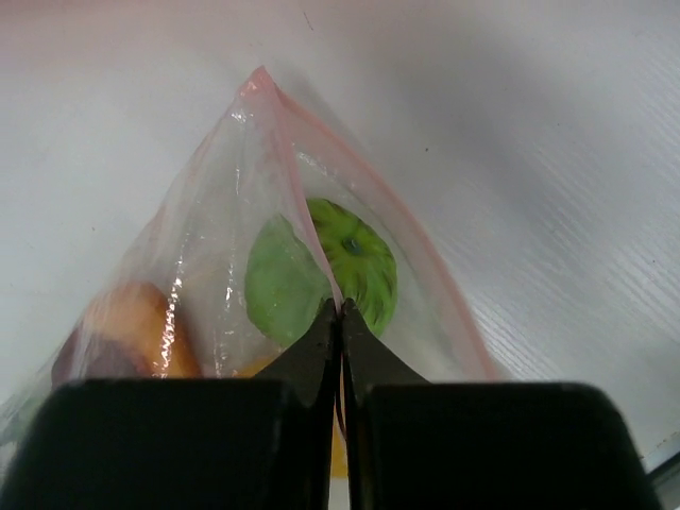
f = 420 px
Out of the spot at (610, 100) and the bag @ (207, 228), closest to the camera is the spot at (610, 100).
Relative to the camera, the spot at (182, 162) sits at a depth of 249 millimeters.
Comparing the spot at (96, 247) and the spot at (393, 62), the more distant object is the spot at (96, 247).
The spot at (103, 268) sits 268 millimeters from the camera.
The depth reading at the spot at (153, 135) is 250 millimeters.
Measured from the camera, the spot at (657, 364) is 213 millimeters away.
